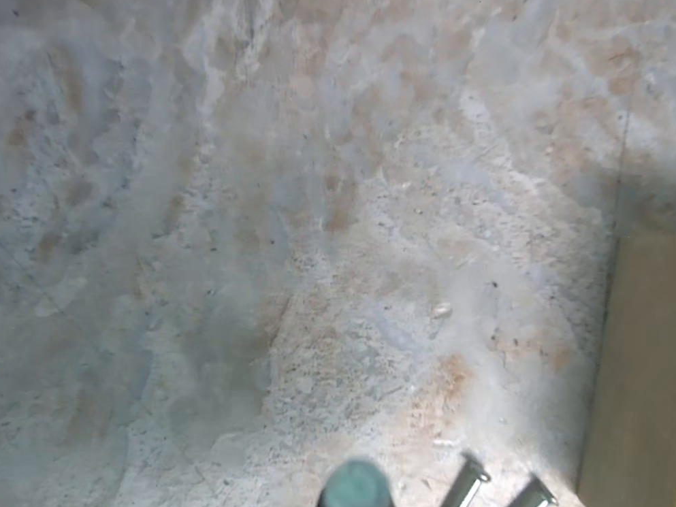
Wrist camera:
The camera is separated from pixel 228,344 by 5.6 in.
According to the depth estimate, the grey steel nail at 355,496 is 3.5 in from the camera.
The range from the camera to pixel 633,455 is 4.7 in.
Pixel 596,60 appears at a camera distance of 5.5 in.
